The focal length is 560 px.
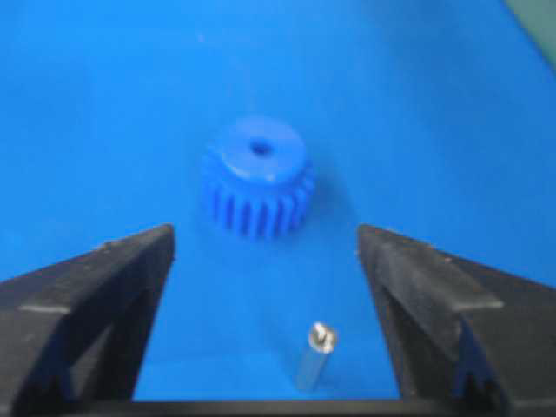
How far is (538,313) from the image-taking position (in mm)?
89

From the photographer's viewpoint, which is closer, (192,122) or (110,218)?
(110,218)

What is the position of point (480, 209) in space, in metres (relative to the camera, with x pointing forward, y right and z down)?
(0.347, 0.127, -0.004)

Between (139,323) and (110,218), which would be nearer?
(139,323)

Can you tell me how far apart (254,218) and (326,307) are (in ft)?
0.198

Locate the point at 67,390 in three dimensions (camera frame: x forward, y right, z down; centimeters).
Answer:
(9.7, -3.6, 3.0)

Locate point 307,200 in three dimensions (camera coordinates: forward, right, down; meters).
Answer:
(0.318, 0.019, -0.009)

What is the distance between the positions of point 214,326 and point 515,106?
28.4 centimetres

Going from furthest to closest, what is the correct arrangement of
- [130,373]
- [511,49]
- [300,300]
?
[511,49], [300,300], [130,373]

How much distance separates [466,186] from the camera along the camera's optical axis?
0.359 metres

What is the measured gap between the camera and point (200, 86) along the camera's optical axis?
39.5 cm

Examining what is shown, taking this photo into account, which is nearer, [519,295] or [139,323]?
[519,295]

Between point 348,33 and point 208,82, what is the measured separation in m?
0.132

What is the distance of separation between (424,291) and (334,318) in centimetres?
17.9

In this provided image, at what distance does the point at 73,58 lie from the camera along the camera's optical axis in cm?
40.0

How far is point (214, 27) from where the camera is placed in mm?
443

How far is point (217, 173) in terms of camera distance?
303 mm

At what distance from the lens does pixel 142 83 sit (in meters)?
0.391

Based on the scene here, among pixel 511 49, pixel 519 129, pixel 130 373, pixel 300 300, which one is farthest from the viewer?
pixel 511 49

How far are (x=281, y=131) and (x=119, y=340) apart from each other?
8.16 inches

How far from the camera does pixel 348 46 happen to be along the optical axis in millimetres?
445

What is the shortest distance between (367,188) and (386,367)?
0.117m

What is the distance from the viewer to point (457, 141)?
0.386 metres
